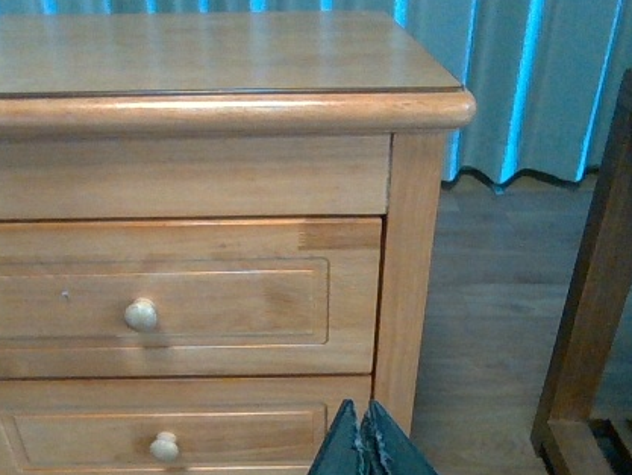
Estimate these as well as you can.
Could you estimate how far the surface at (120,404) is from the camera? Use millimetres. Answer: 524 mm
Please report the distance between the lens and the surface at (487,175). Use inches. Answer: 62.3 in
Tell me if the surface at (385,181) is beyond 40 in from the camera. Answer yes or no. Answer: No
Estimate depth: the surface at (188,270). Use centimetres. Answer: 46.0 cm
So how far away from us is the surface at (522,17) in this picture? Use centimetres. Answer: 140.1 cm
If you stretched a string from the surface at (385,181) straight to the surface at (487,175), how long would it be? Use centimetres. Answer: 121.9 cm
